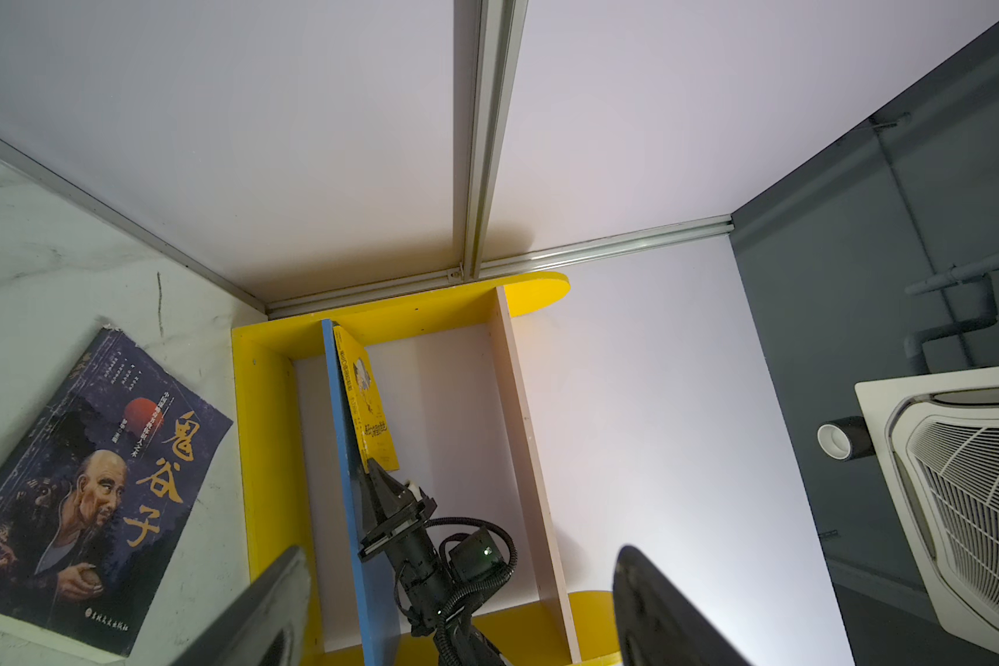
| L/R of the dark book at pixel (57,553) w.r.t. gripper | left |
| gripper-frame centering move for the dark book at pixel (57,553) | 28 centimetres to the left; 15 centimetres down |
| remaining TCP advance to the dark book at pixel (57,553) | 12 centimetres |
